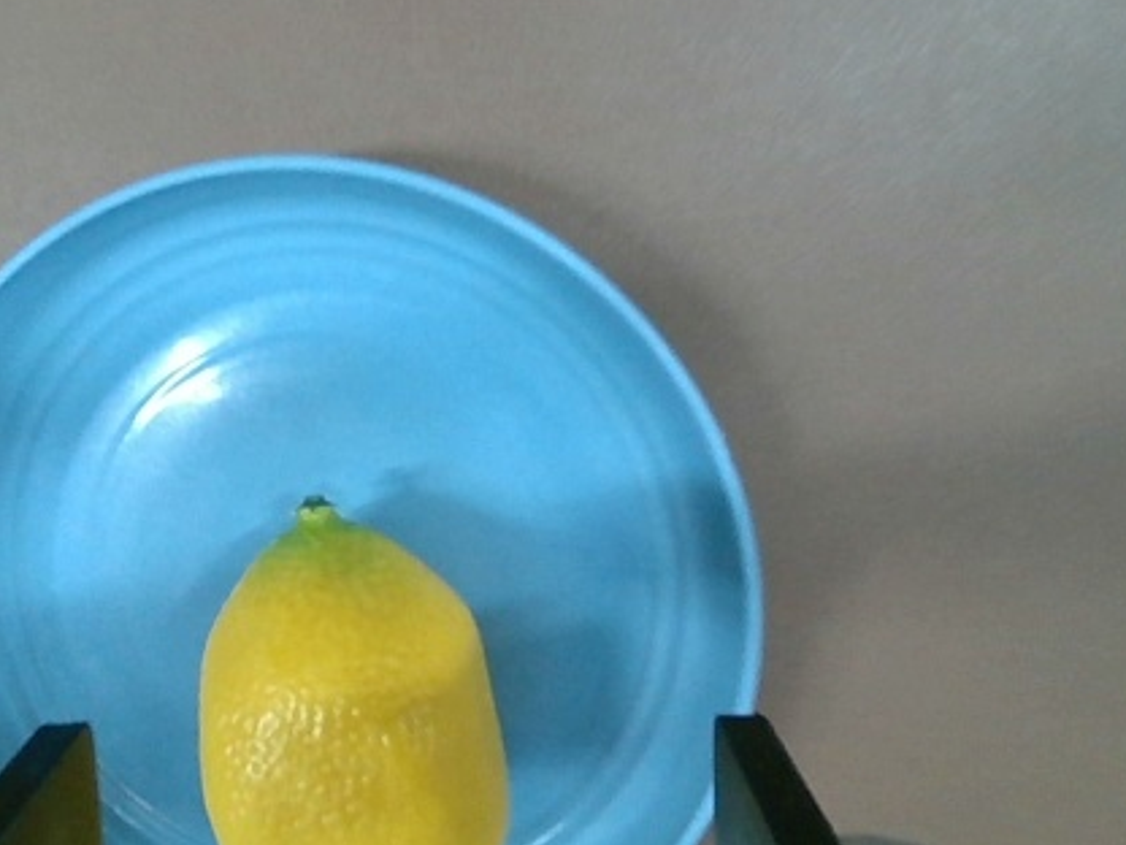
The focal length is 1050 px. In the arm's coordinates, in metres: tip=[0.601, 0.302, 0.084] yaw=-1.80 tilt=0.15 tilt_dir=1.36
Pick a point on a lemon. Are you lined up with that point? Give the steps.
Lemon: pixel (353, 765)
Spot straight below the gripper: (455, 621)
Gap right in the picture ~ -0.016 m
Gap up in the picture ~ -0.020 m
Picture right, in the arm's axes = (cos(yaw), sin(yaw)) = (cos(-1.80), sin(-1.80)) = (-0.227, -0.974)
Picture up, in the arm's axes = (-sin(yaw), cos(yaw)) = (0.974, -0.227)
Move = gap right * picture right + gap up * picture up = -0.016 * (-0.227, -0.974) + (-0.020) * (0.974, -0.227) = (-0.016, 0.020) m
Goal = tip + move = (0.601, 0.302) + (-0.016, 0.020) = (0.585, 0.322) m
Length of the move = sqrt((-0.016)**2 + 0.020**2) = 0.026 m
Lined up (within 0.02 m)? 0.026 >= 0.02, so no
